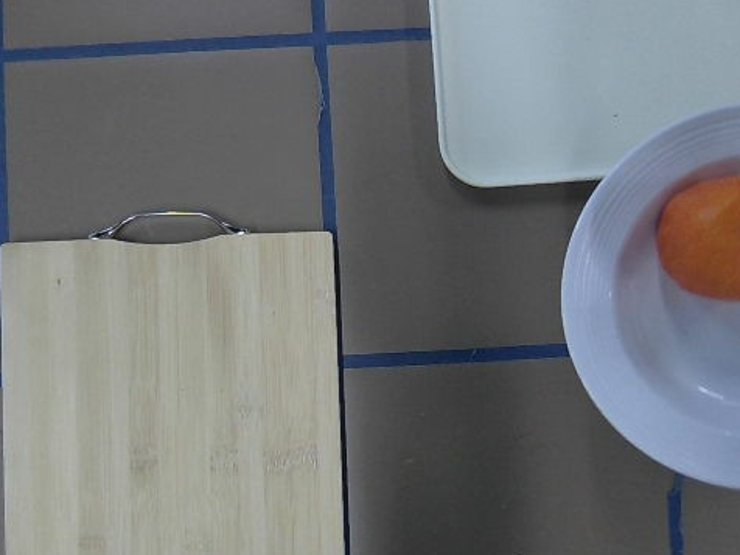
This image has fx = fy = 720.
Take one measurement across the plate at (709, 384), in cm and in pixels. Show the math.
Physical span ≈ 21.9 cm
Edge pixels: (691, 117), (691, 478)
Span in the image = 478 - 117 = 361 px
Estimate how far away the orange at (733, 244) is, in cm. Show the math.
Physical span ≈ 7.5 cm
Edge pixels: (733, 176), (733, 299)
Span in the image = 299 - 176 = 123 px
Depth = focal length · physical span / span in the image = 720 · 7.5 / 123 = 43.9 cm
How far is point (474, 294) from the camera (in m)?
0.536
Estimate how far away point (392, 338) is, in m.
0.537
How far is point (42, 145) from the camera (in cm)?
54.8
